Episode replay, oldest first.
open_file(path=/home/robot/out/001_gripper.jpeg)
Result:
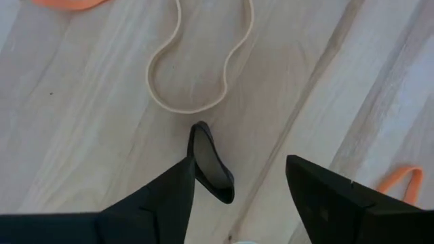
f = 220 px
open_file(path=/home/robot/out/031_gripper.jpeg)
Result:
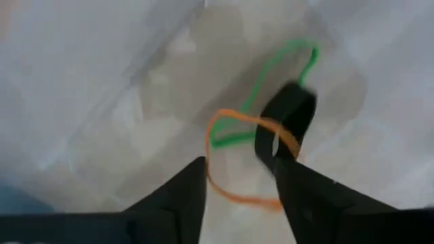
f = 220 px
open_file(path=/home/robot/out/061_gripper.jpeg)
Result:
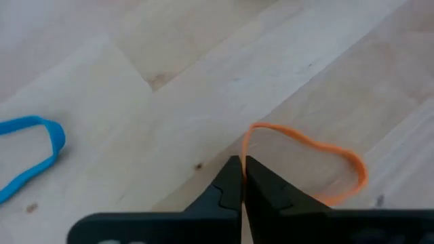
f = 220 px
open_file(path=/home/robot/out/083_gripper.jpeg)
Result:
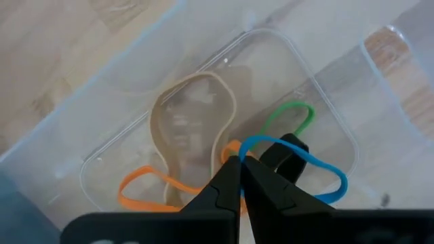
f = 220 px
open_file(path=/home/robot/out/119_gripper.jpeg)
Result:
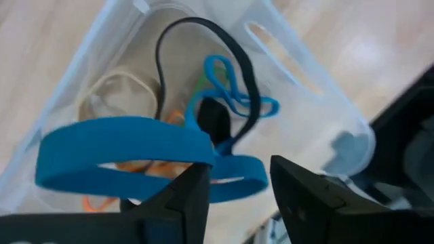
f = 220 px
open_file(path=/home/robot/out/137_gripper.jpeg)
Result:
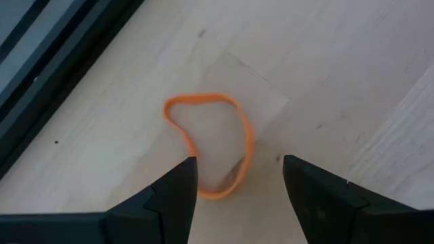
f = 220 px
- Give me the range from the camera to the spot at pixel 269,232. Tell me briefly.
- 11.6 cm or so.
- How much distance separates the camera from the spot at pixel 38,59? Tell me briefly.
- The spot at pixel 38,59 sits about 12.0 cm away.
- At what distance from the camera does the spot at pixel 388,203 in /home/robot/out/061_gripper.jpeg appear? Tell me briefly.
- Roughly 10.5 cm.
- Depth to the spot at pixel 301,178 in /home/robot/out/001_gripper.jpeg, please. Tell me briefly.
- Looks like 9.0 cm.
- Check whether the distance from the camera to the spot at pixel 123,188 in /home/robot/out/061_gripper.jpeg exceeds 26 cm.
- no
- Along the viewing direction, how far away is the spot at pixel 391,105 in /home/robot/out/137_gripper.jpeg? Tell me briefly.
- About 11.3 cm.
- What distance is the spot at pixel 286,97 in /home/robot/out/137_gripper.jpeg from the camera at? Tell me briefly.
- It's roughly 12.0 cm from the lens.
